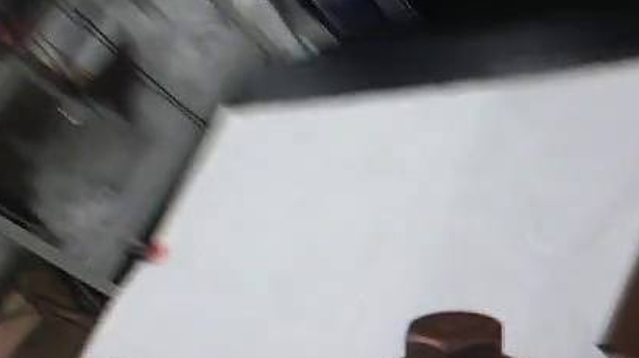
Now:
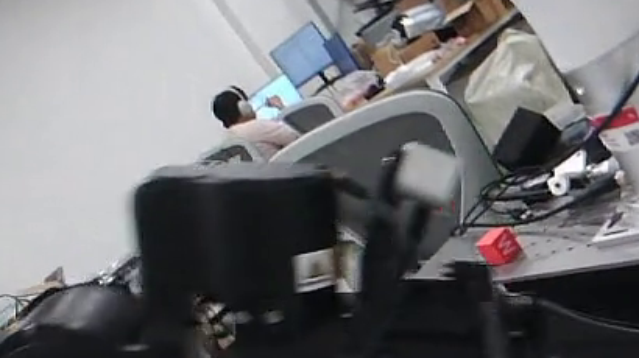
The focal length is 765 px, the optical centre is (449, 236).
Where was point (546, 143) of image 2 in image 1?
out of view
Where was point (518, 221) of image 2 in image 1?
out of view
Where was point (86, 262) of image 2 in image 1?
out of view
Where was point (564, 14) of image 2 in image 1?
out of view
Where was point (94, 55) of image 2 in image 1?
out of view
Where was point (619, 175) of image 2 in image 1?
out of view
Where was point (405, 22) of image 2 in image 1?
out of view
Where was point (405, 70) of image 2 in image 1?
out of view
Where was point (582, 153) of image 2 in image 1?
out of view
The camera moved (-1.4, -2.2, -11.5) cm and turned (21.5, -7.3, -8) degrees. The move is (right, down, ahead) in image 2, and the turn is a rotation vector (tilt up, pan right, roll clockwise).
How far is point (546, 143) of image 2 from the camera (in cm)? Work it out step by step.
Same point in image 1: out of view, so can't triangulate
Estimated depth ≈ 98.3 cm
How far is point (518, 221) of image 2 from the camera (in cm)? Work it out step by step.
Same point in image 1: out of view, so can't triangulate
Estimated depth ≈ 88.9 cm
